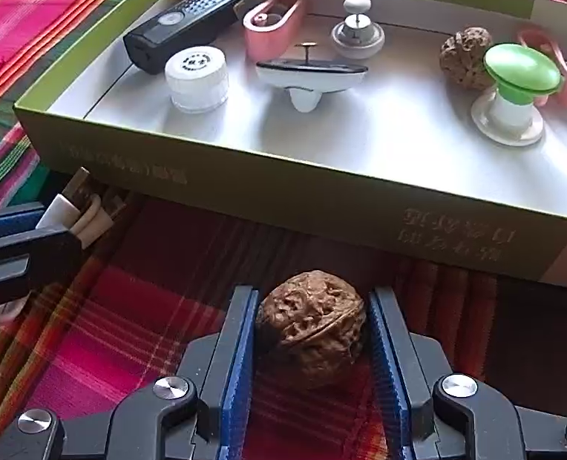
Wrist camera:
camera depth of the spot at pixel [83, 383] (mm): 131
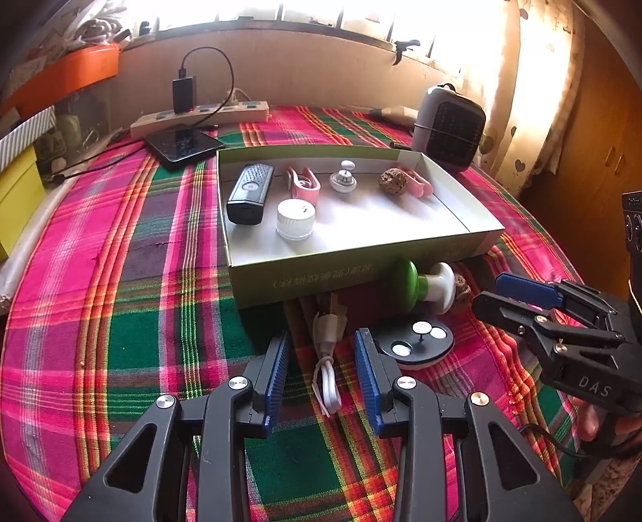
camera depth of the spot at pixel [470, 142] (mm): 302
